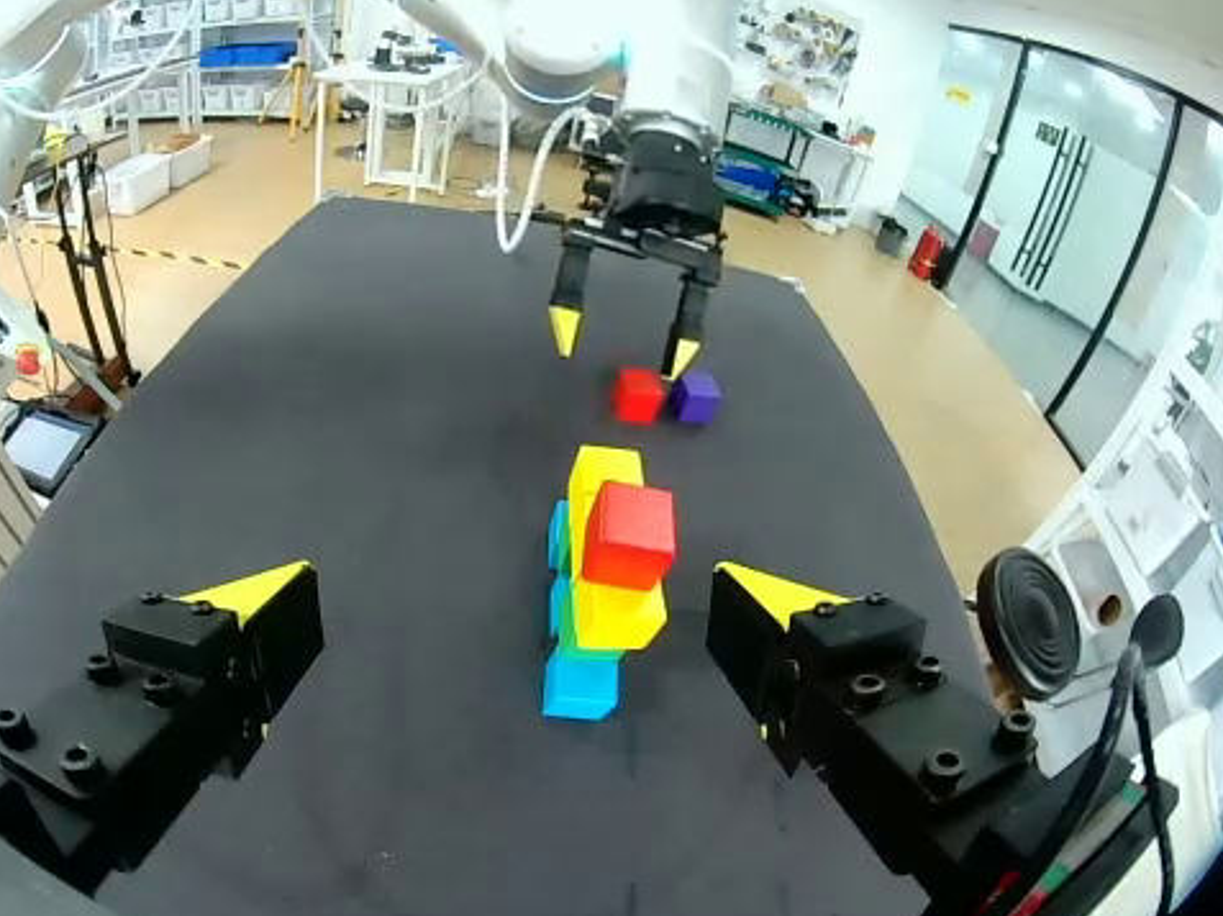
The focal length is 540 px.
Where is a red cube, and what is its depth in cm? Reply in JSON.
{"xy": [634, 527], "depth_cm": 19.3}
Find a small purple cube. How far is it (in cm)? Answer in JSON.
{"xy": [698, 398], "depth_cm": 41.9}
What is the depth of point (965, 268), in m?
3.288
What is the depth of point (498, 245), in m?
0.626
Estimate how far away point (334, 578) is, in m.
0.272
